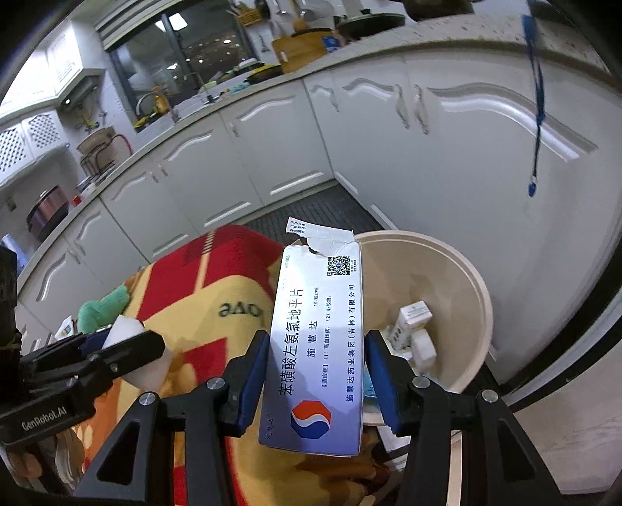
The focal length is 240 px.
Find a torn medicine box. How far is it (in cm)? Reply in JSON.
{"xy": [311, 406], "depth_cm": 9.2}
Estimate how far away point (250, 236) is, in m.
0.368
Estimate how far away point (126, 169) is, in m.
0.963
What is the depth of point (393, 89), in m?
0.394
